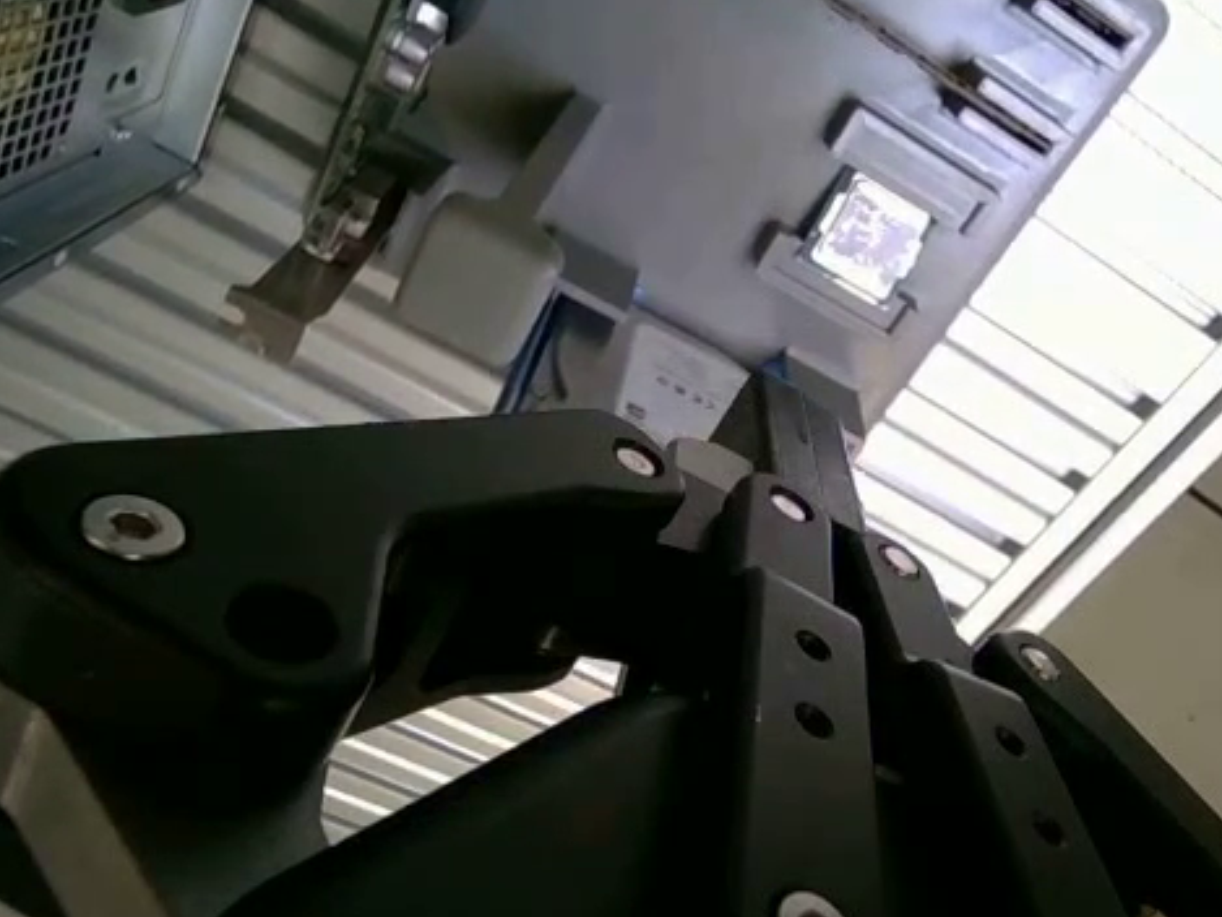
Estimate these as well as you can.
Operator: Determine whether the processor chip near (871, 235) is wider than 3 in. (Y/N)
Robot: N
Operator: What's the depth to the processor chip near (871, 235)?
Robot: 34.6 cm
